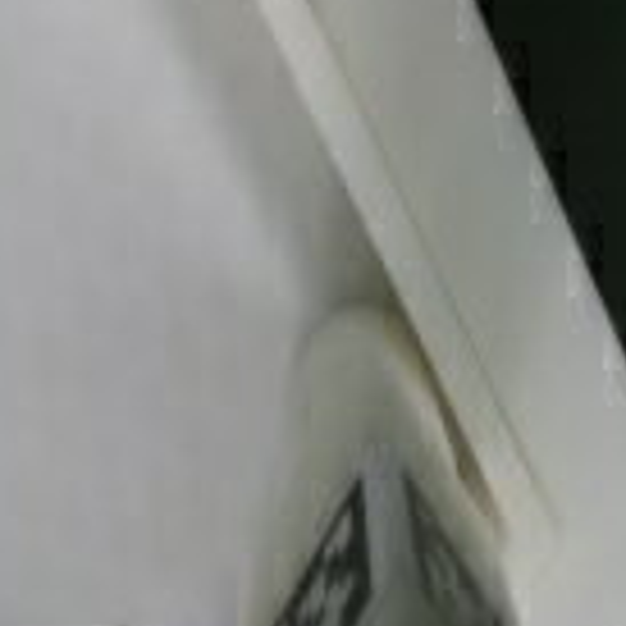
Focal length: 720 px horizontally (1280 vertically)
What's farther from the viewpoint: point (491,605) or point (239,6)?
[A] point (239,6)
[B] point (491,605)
[A]
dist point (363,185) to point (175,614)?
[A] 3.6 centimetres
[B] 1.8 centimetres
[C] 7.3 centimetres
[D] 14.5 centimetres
[C]
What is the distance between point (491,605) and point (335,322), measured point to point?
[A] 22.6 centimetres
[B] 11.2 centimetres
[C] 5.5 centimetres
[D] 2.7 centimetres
[C]
